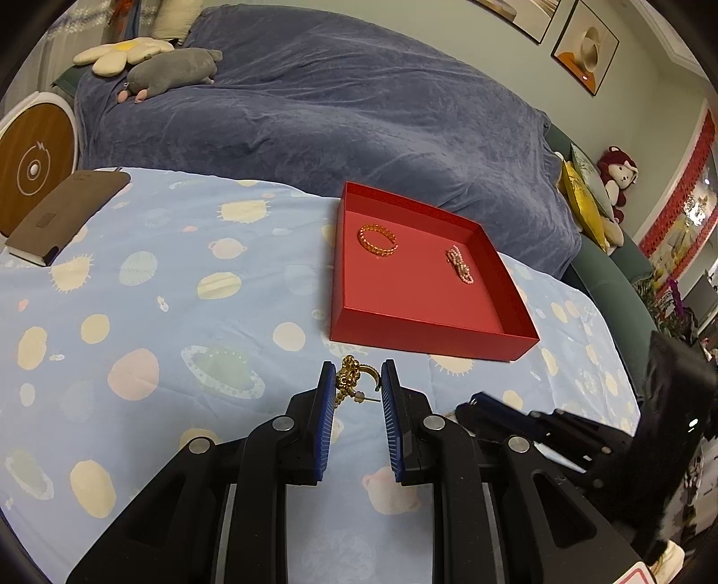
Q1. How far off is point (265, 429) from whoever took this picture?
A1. 0.075 m.

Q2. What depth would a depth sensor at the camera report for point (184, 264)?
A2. 0.247 m.

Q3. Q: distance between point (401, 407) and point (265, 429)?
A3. 0.044 m.

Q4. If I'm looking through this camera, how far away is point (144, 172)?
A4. 0.325 m.

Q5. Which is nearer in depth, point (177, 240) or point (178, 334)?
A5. Point (178, 334).

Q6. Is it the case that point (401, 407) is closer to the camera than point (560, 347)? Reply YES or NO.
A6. YES.

